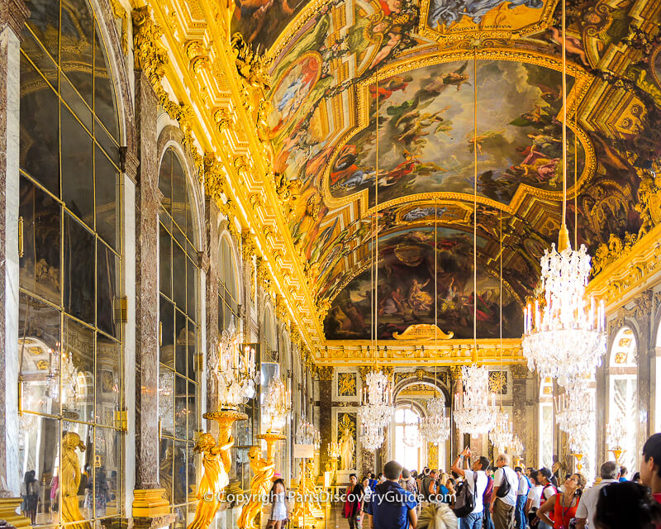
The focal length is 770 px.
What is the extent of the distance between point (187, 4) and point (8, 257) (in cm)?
488

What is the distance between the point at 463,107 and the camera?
63.8 feet

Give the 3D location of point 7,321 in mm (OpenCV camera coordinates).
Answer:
(-1730, 307, 4121)

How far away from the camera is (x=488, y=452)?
108 feet

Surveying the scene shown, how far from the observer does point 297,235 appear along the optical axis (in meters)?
20.9

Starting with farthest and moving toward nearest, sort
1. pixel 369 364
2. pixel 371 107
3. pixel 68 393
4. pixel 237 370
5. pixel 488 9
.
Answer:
pixel 369 364, pixel 371 107, pixel 488 9, pixel 237 370, pixel 68 393

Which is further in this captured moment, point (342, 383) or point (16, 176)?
point (342, 383)

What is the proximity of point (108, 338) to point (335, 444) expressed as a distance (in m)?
27.1

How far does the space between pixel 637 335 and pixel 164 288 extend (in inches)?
603

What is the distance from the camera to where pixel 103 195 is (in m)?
6.29

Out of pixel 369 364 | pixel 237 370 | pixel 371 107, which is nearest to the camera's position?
pixel 237 370

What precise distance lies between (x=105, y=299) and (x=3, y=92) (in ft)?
8.02

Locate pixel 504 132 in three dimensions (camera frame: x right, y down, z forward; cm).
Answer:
(472, -358, 2092)

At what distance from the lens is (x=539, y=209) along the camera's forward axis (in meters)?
24.8

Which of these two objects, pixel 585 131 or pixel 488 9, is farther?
pixel 585 131

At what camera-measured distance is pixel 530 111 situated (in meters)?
19.4

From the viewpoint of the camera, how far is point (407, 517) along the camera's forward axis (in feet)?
24.7

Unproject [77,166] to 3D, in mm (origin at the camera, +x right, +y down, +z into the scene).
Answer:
(-1844, -713, 5609)

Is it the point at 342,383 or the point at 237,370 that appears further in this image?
the point at 342,383

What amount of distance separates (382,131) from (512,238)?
10487mm

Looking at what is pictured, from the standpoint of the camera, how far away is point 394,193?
81.9ft

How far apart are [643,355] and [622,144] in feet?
17.6

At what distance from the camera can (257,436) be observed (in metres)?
11.1
